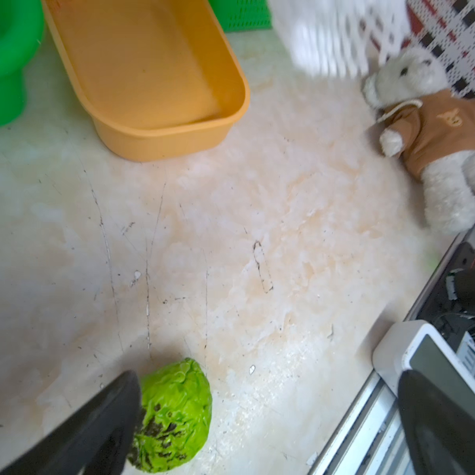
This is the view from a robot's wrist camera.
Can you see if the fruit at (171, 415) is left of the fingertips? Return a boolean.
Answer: true
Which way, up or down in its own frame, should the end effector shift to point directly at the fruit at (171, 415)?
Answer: down
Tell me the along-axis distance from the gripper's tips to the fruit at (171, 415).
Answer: 0.046 m
